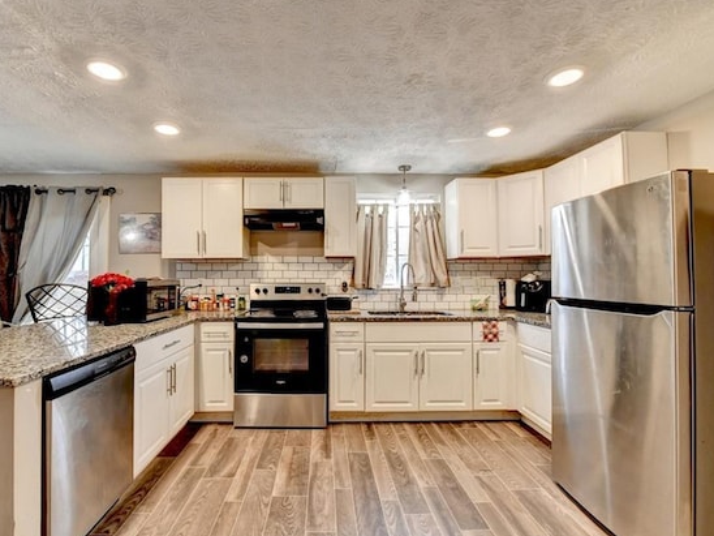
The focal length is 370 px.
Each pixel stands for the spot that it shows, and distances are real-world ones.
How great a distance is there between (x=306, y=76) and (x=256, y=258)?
2088 millimetres

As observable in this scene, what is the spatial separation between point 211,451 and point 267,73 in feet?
7.76

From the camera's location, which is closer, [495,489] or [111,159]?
[495,489]

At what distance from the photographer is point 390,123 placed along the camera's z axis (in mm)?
2370

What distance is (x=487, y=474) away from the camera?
7.31 ft

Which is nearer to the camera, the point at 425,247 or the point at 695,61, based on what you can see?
the point at 695,61

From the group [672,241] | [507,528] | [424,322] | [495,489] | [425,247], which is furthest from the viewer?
[425,247]

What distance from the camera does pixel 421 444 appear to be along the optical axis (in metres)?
2.63

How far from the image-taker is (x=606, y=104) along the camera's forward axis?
86.1 inches

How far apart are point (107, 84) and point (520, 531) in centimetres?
296

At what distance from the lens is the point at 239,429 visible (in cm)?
284

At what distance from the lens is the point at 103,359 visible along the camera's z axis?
1567mm

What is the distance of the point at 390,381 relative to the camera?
298cm

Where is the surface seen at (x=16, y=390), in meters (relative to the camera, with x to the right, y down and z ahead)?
(-1.08, 0.39, 1.12)

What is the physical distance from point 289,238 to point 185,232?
0.94 meters

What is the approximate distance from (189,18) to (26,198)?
3.17 m

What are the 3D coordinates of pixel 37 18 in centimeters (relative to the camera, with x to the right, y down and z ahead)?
(-122, -94, 135)

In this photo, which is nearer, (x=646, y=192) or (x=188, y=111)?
(x=646, y=192)

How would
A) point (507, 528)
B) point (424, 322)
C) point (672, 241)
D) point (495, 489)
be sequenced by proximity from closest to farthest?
point (672, 241), point (507, 528), point (495, 489), point (424, 322)

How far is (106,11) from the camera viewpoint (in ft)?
4.32

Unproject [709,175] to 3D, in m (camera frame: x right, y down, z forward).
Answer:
(1.32, -0.35, 1.43)

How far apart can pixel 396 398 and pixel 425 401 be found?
0.77ft

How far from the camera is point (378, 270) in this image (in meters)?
3.52
